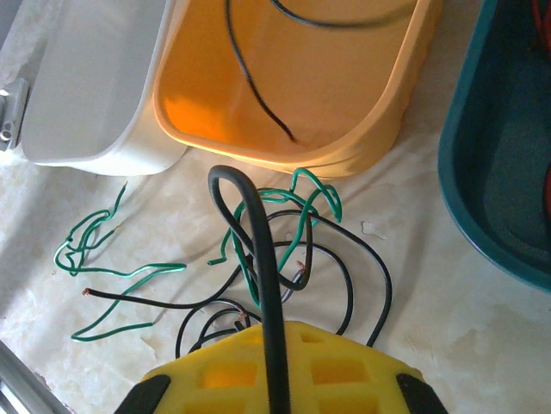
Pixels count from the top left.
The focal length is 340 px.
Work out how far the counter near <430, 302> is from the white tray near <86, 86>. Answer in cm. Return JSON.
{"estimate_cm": 36.5}
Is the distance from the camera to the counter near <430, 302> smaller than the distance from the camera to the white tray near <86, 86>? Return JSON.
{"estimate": true}
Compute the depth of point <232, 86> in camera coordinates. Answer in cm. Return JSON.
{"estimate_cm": 27.1}
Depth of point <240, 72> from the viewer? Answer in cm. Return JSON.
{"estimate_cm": 27.4}
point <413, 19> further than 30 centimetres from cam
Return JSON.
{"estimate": false}
